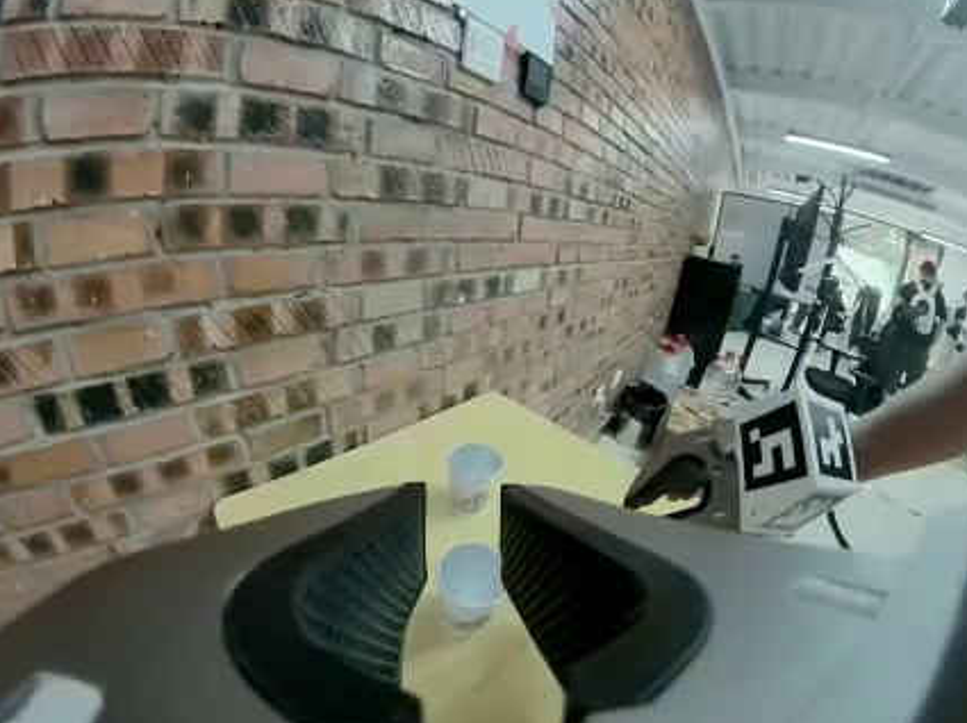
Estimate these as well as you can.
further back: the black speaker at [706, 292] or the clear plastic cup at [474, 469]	black speaker
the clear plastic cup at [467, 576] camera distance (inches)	12.3
